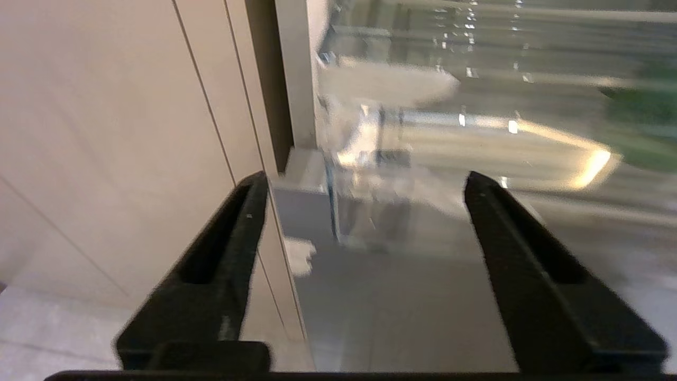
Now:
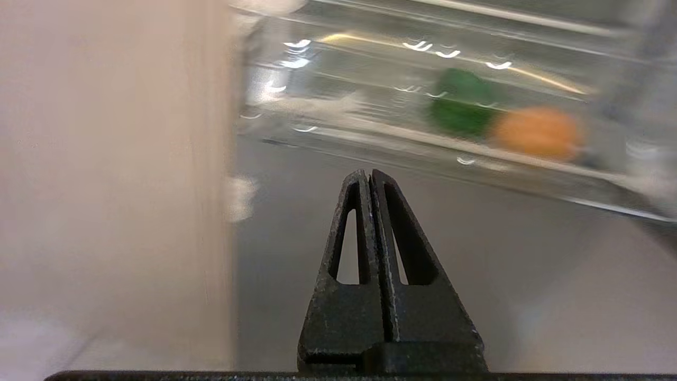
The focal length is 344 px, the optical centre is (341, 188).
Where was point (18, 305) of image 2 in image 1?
[86, 310]
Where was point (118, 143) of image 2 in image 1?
[118, 189]
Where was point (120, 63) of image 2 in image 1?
[80, 103]
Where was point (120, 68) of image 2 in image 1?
[82, 109]
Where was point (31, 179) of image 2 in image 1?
[42, 223]
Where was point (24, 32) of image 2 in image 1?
out of view
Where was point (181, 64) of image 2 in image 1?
[163, 97]
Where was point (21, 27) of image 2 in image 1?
out of view
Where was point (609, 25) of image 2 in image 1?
out of view
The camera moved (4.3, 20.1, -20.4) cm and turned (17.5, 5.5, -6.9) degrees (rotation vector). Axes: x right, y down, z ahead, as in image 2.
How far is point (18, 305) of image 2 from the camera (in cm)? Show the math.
Match in image 1: (86, 310)
Lens distortion: small
With the camera's turn undone = (86, 310) rotated by (-17.5, -5.5, 6.9) degrees = (-45, 421)
Shift in y = 421 - 305 = 116 px
Pixels from centre = 421 - 188 = 233 px
Depth = (focal length · move down - pixels from centre · move ahead) / shift = (344 · 20.1 - 233 · (-20.4)) / 116 = (6914.4 - (-4753.2)) / 116 = 11667.6 / 116 = 100.6 cm
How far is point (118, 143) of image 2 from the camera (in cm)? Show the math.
Match in image 1: (118, 189)
Lens distortion: small
With the camera's turn undone = (118, 189) rotated by (-17.5, -5.5, 6.9) degrees = (53, 269)
Shift in y = 269 - 143 = 126 px
Pixels from centre = 269 - 188 = 81 px
Depth = (focal length · move down - pixels from centre · move ahead) / shift = (344 · 20.1 - 81 · (-20.4)) / 126 = (6914.4 - (-1652.4)) / 126 = 8566.8 / 126 = 68.0 cm
